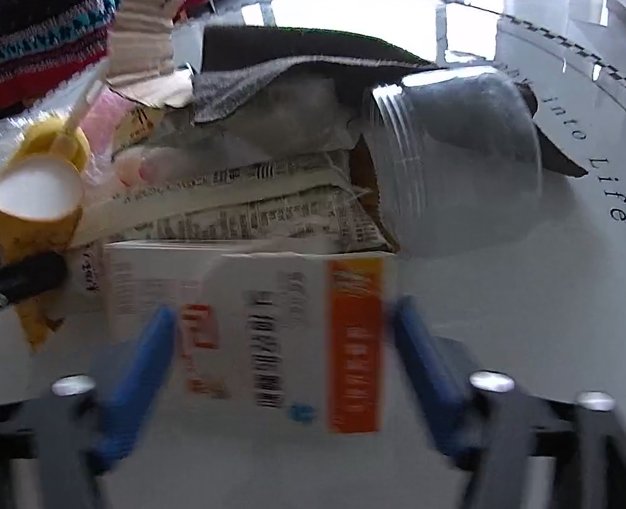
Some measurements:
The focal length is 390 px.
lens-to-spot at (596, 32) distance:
1209 millimetres.
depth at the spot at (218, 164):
183 millimetres.
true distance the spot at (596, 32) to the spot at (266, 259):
1987 millimetres.
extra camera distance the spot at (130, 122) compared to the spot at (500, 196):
95 millimetres.
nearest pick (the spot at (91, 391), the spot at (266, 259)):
The spot at (91, 391).
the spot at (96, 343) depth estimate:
188 millimetres.
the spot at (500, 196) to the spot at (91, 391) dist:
151 millimetres.
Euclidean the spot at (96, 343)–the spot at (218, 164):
120 millimetres.
